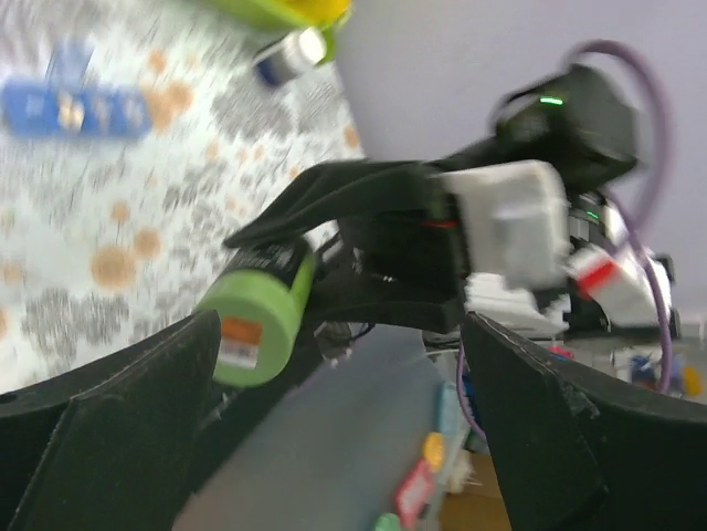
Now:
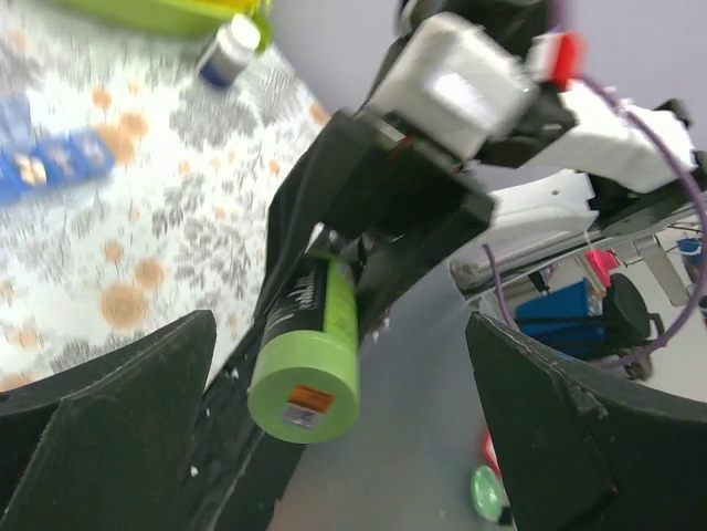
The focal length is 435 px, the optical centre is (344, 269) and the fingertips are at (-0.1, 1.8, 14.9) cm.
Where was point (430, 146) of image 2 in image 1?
[459, 243]
